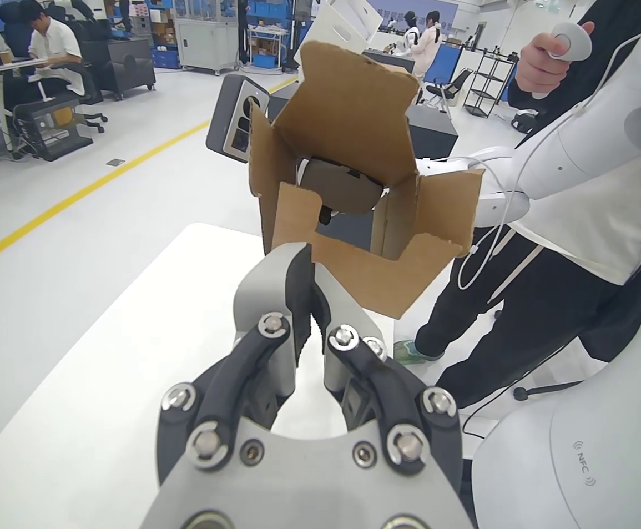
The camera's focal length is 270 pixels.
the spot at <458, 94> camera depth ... 200.7 in
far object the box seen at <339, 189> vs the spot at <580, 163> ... the spot at <580, 163>
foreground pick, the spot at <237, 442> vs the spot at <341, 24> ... the spot at <237, 442>
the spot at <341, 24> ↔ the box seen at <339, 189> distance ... 42.1 in
